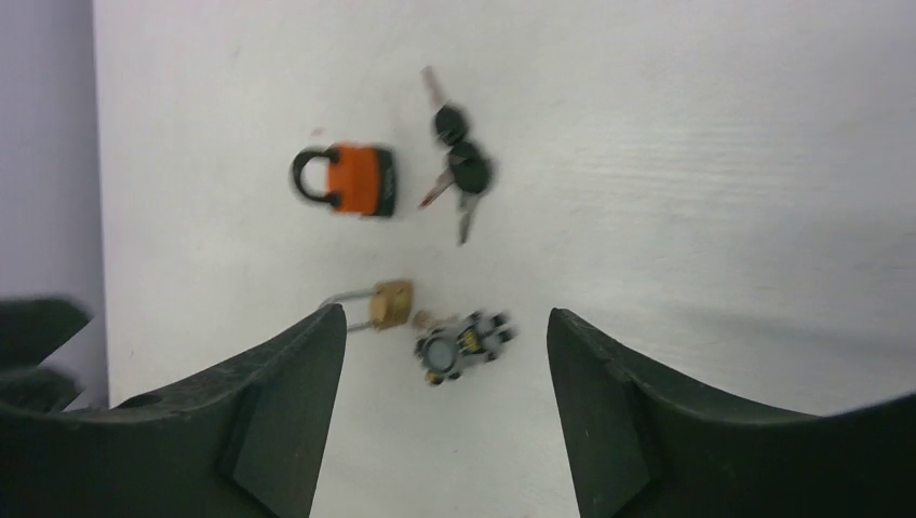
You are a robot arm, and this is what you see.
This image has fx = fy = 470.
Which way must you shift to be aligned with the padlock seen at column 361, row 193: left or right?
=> left
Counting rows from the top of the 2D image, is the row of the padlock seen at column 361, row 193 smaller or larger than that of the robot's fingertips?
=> smaller
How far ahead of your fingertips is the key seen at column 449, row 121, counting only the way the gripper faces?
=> 156 millimetres
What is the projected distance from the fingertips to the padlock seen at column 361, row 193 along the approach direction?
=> 131 millimetres
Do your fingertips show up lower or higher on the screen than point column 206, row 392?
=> higher
